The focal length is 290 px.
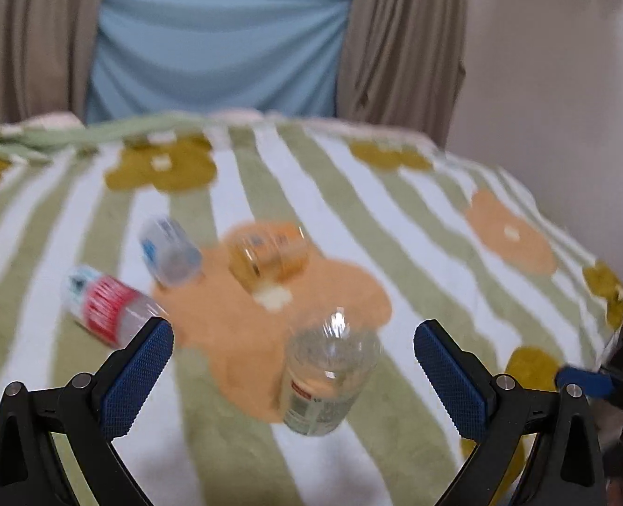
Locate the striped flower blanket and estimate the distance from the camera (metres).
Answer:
(412, 243), 0.470 metres

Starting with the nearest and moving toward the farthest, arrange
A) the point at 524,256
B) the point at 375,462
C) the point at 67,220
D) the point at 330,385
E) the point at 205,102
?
the point at 330,385, the point at 375,462, the point at 67,220, the point at 524,256, the point at 205,102

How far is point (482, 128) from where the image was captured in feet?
3.406

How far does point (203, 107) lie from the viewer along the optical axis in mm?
1017

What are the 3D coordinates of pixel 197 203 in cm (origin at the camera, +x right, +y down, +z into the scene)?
(-19.4, -8.4, 45.9)

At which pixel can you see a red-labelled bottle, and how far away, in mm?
(108, 304), 205 mm

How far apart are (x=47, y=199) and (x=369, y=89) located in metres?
1.162

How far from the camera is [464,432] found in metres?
0.067

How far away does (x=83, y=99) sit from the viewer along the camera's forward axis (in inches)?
28.05

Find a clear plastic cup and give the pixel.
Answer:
(328, 376)

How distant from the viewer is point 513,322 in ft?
1.124

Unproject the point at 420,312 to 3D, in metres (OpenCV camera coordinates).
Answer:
(0.139, 0.076, 0.342)

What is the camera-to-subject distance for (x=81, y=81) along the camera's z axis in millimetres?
636

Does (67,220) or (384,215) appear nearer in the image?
(67,220)

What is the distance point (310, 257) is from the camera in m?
0.402

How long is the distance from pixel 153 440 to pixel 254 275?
0.669 feet

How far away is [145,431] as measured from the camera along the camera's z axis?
0.569ft

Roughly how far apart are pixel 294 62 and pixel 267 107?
0.773ft

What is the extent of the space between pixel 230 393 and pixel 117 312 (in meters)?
0.122

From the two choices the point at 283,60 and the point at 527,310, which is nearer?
the point at 527,310
